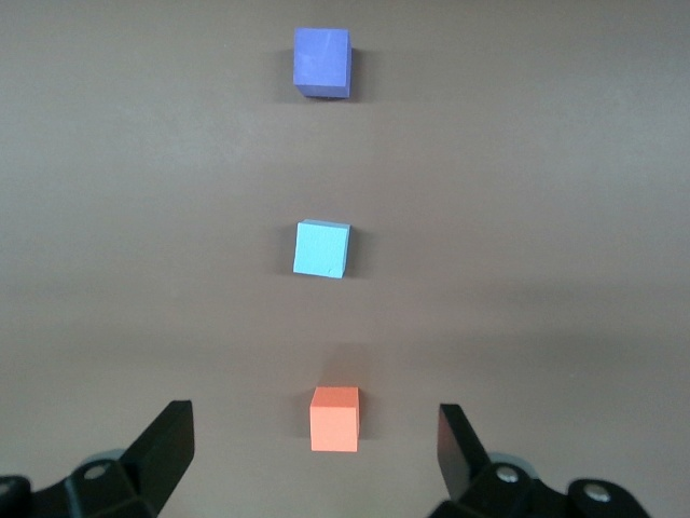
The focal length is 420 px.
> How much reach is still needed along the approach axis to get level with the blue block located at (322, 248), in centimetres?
32.6 centimetres
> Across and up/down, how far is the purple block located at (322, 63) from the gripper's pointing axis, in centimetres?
1.4 centimetres to the left and 24.2 centimetres up
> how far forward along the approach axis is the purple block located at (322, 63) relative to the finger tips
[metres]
0.325 metres
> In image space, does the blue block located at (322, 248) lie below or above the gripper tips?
above
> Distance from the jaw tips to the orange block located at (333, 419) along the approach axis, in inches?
13.8 inches
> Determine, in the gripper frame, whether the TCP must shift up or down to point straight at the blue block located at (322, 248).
up
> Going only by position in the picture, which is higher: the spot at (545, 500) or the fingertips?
the fingertips
